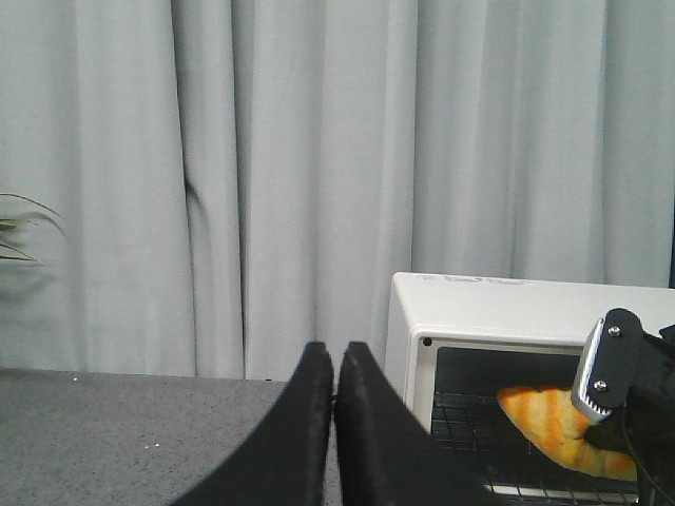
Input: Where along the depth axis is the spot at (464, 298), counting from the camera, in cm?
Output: The camera sees the spot at (464, 298) at a depth of 56.9 cm.
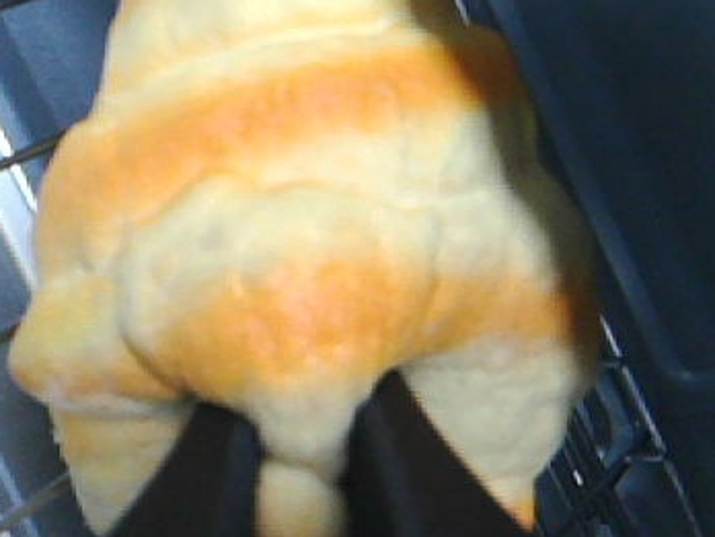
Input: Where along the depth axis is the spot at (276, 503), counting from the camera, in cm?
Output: The camera sees the spot at (276, 503) at a depth of 9.9 cm.
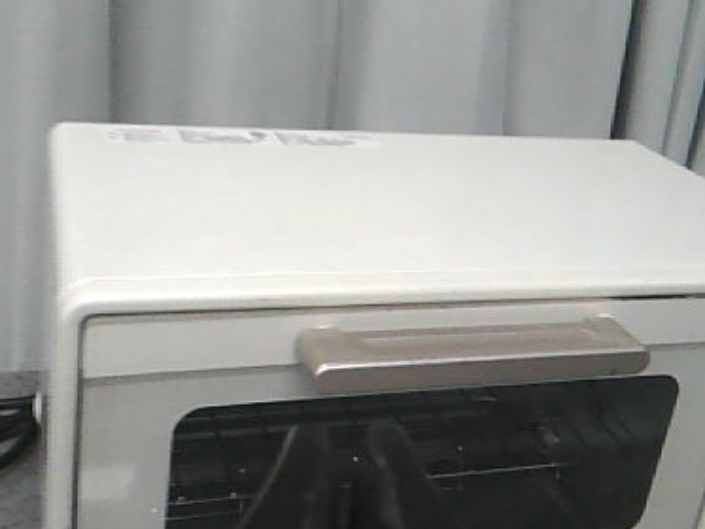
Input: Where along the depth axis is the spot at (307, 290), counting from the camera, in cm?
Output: The camera sees the spot at (307, 290) at a depth of 33.5 cm.
